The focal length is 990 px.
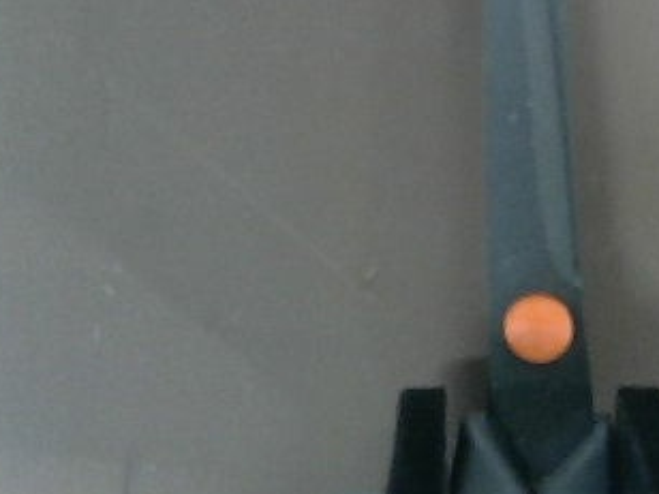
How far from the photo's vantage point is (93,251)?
157 millimetres

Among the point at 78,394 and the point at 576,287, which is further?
the point at 78,394

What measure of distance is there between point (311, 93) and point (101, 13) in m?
0.033

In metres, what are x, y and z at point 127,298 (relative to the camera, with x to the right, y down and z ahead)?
(-0.031, 0.008, 0.158)

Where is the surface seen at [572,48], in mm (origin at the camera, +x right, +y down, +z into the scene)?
(35, -29, 140)

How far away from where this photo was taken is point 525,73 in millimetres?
139

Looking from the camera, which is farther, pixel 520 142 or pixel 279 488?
pixel 279 488

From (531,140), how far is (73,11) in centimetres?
7.0

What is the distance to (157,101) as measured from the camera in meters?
0.150

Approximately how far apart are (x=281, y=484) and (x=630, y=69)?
0.278ft

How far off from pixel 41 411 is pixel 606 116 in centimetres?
9.9

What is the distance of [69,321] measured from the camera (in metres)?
0.160

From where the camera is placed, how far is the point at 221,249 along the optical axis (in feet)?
0.508

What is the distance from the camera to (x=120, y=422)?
0.535 feet

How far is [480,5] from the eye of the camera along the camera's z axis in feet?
0.464

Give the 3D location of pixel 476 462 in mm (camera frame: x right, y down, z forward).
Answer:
(21, 32, 146)

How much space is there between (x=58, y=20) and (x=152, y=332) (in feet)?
0.161

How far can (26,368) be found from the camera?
163 millimetres

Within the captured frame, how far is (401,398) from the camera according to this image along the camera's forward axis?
0.521 feet

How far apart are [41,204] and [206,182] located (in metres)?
0.025
